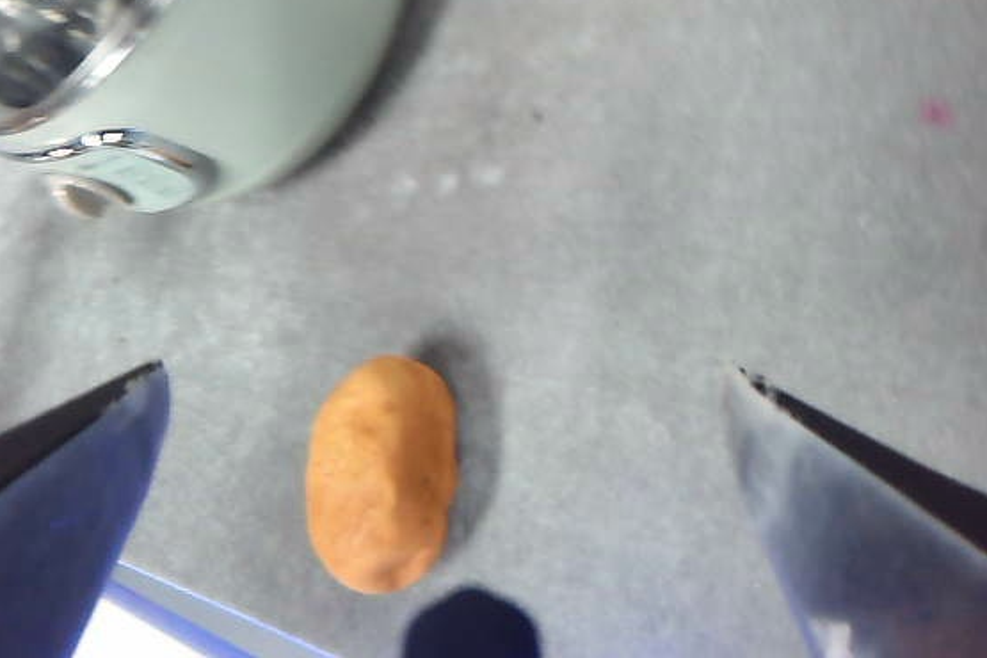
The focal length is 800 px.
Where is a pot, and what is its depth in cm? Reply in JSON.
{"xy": [173, 2], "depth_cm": 32.7}
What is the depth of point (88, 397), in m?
0.112
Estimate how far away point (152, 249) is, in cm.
50.5
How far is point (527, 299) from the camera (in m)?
0.358
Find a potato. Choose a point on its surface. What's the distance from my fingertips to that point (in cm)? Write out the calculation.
Where the fingertips would meet: at (461, 383), depth: about 13.4 cm
Potato: at (381, 472), depth: about 31.5 cm
Ahead = object depth - fingertip depth = 31.5 - 13.4 = 18.1 cm
Right of the fingertips: about -3.2 cm
Down from the fingertips: about 7.0 cm
Distance = sqrt(ahead^2 + right^2 + down^2) = sqrt(18.1^2 + (-3.2)^2 + 7.0^2) = 19.7 cm
